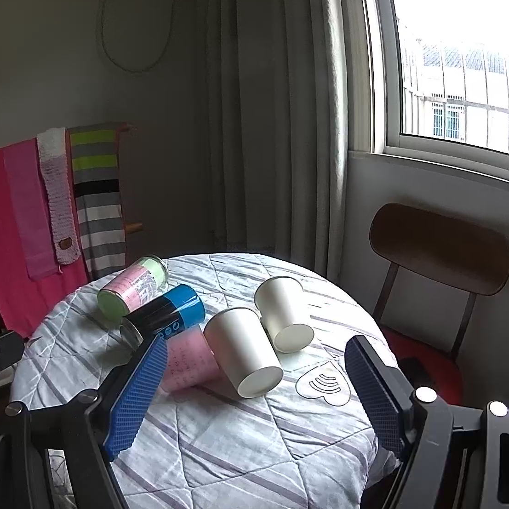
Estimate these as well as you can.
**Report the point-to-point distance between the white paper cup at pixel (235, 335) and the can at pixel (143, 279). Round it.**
22cm.

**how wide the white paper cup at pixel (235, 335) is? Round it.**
6cm.

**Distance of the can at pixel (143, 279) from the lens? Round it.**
43cm.

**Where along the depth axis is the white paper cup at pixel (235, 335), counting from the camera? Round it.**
29cm.

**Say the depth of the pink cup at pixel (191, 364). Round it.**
27cm.

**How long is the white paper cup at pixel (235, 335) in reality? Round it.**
10cm.

